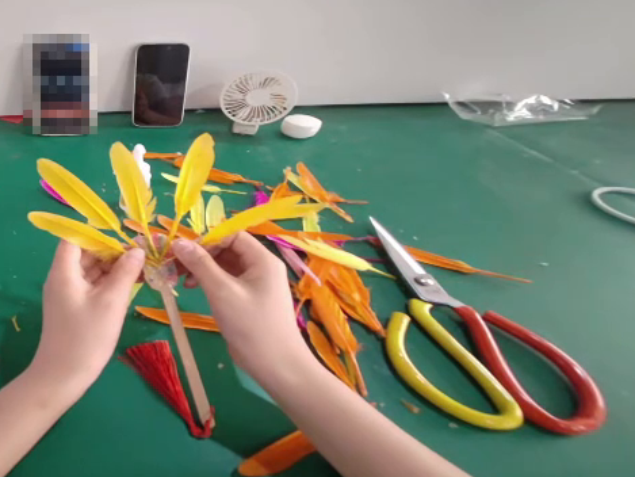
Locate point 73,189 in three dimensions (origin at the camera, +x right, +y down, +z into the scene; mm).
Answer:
(-146, -40, 263)

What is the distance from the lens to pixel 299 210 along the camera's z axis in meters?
0.515

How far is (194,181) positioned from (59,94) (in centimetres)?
37.3

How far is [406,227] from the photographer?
0.551m

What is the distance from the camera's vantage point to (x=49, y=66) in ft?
1.571

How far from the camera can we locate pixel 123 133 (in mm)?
570

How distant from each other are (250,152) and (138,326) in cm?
37.5

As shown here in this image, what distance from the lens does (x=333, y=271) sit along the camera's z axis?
0.441 metres

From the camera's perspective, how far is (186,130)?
626 mm

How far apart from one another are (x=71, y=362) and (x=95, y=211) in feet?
0.410

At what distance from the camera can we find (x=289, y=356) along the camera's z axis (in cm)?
27.2

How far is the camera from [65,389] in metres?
0.220

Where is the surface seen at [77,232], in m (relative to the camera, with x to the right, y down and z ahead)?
(-0.140, -0.001, 0.260)

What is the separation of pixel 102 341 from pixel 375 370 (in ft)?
0.684

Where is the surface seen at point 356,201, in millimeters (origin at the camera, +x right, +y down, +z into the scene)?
(40, -55, 563)

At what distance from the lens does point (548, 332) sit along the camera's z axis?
0.473 metres
